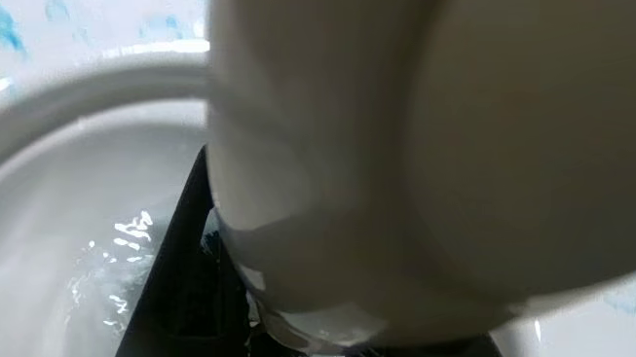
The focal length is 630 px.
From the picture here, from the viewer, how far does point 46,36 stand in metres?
0.24

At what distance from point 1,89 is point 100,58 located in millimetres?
41

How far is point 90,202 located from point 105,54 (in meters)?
0.12

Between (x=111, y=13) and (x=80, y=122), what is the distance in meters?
0.07

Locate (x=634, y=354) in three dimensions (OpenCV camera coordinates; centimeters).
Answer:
(12.5, 7.0, 26.8)

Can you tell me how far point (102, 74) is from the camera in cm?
25.2

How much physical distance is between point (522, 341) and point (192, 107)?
0.18m

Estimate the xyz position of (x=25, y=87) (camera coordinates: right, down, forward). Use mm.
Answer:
(-117, -37, 239)

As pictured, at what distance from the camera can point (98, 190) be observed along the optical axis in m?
0.33

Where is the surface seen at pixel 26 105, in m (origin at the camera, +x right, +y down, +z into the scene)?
(-0.121, -0.031, 0.249)

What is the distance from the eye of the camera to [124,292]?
0.38 meters

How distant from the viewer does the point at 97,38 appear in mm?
241

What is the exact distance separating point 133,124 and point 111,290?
0.13 metres

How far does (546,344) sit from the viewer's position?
0.26 m

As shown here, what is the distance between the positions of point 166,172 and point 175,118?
49mm

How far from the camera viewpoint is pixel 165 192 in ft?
1.19

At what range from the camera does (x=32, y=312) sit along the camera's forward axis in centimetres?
34.2

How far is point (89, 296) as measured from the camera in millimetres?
370
